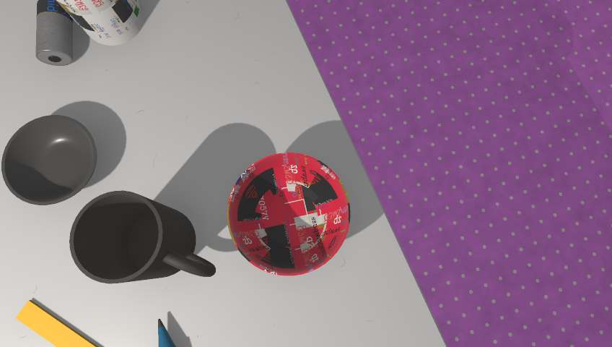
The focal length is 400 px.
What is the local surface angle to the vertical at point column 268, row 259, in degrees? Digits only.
27
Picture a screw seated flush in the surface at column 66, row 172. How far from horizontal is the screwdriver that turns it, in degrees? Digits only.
90
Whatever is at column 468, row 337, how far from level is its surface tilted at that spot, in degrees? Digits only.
0
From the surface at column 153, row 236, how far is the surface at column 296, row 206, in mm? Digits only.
145
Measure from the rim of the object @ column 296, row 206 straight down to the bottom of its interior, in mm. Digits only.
54
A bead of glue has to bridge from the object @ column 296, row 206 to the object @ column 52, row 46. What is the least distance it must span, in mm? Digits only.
235
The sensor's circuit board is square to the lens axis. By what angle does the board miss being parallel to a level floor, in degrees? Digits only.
12
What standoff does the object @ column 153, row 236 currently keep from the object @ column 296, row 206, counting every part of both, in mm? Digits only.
25
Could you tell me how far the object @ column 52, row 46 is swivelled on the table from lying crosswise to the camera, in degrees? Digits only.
83
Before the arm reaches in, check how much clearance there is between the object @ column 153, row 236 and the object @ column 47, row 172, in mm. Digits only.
50
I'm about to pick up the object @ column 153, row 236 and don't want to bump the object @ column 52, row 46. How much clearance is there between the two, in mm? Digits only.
184
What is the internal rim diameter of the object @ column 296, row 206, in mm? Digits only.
105
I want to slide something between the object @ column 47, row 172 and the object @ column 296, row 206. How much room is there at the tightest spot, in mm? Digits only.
141
